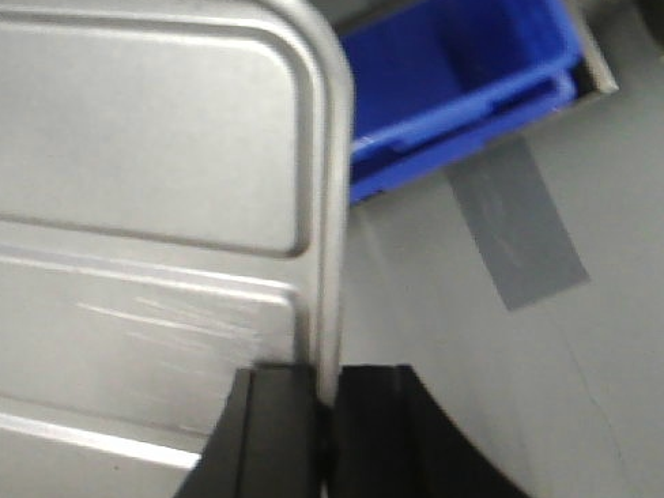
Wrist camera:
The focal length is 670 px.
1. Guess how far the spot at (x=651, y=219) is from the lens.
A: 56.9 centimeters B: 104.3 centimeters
B
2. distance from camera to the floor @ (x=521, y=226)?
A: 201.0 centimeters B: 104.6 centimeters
B
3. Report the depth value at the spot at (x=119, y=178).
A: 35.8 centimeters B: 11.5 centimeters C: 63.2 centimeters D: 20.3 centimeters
B
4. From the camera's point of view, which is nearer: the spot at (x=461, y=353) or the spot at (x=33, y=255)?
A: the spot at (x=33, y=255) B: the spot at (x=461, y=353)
A
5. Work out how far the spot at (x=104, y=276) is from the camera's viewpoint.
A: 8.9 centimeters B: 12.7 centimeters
B
